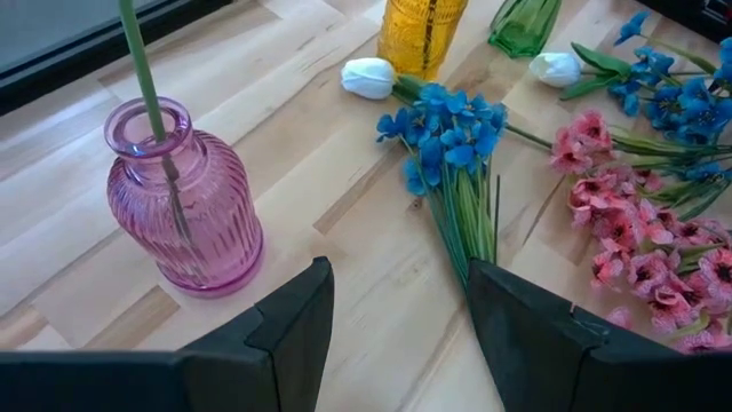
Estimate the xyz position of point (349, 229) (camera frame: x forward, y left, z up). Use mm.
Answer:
(273, 15, -15)

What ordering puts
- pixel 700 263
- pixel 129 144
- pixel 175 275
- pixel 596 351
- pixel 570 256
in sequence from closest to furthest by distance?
pixel 596 351, pixel 129 144, pixel 175 275, pixel 700 263, pixel 570 256

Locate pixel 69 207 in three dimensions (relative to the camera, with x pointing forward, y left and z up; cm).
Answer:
(24.8, 20.3, 0.1)

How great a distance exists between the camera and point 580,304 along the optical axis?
0.27 meters

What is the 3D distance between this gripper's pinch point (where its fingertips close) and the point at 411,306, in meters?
0.15

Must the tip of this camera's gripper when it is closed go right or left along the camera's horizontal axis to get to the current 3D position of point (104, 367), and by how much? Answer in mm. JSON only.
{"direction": "left", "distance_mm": 35}

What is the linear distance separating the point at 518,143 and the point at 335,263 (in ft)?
0.67

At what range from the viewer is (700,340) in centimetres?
23.3

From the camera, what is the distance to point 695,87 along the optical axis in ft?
1.16

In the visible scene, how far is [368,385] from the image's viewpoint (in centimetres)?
22.4

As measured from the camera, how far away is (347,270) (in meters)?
0.26

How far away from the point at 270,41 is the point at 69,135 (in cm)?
18.6

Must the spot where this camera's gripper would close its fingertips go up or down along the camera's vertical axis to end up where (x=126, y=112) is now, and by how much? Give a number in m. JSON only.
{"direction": "up", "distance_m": 0.056}

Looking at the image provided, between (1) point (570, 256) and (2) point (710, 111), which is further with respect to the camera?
(2) point (710, 111)

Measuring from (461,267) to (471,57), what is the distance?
243 mm

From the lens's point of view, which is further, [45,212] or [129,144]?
[45,212]

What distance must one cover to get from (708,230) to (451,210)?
18.4cm

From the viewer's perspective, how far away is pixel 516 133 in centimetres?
34.5

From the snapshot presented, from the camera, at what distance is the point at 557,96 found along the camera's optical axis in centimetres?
37.9

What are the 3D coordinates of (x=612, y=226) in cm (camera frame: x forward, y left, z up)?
(28.3, -18.7, -1.3)

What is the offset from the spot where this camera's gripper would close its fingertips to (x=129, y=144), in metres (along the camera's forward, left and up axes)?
(0.024, 0.097, 0.043)

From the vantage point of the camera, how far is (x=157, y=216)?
6.20 inches

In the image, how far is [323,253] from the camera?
10.26 inches

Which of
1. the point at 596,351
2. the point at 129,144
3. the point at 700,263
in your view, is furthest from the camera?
the point at 700,263

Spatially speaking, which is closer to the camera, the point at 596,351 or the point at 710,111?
the point at 596,351

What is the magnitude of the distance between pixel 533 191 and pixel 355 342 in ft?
0.64

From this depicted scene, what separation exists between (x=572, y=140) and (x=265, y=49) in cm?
28.7
